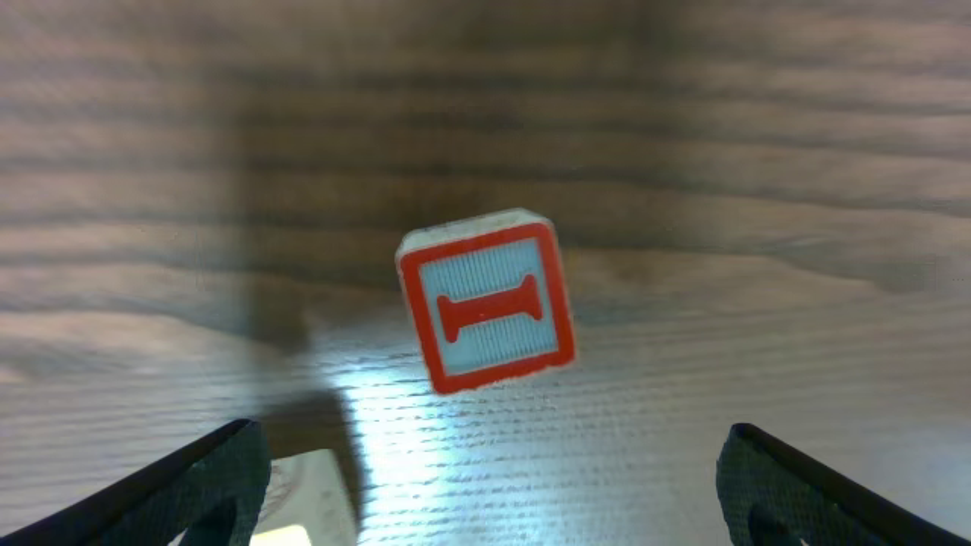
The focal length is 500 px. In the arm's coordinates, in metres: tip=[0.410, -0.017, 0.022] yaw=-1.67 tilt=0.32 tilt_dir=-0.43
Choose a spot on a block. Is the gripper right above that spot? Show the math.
Block: at (480, 267)
Where the gripper would land: (472, 384)
Offset right in the image ≈ 0.000 m
Offset up in the image ≈ 0.035 m
Image right, in the arm's axes = (cos(yaw), sin(yaw)) = (cos(-1.67), sin(-1.67)) = (-0.099, -0.995)
Image up, in the arm's axes = (-sin(yaw), cos(yaw)) = (0.995, -0.099)
Move = offset right × image right + offset up × image up = 0.000 × (-0.099, -0.995) + 0.035 × (0.995, -0.099) = (0.035, -0.003) m
Target = tip + move = (0.410, -0.017) + (0.035, -0.003) = (0.445, -0.020) m
Length of the move = √(0.035² + (-0.003)²) = 0.035 m
Lined up (within 0.02 m)? 0.035 ≥ 0.02, so no
